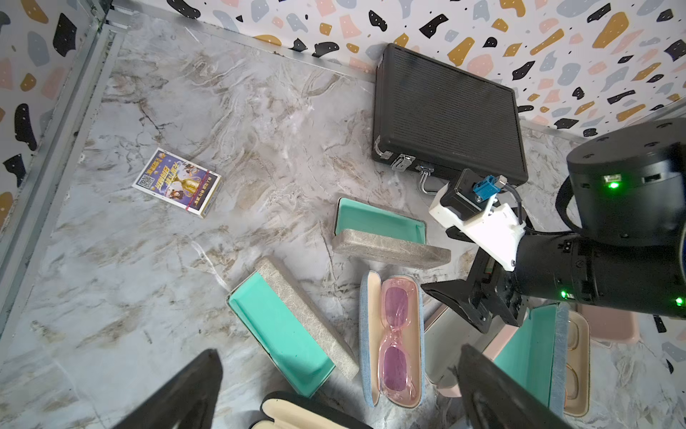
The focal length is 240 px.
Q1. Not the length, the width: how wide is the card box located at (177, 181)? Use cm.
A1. 5.8 cm

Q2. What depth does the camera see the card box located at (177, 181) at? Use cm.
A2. The depth is 32.2 cm.

